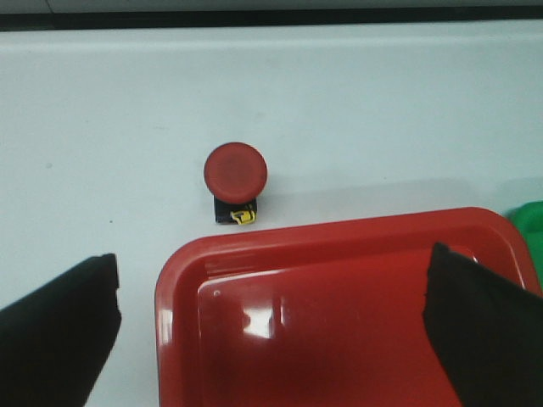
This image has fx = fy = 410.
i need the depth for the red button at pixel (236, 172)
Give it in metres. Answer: 0.253 m.
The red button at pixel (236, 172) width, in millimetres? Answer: Something like 36 mm.
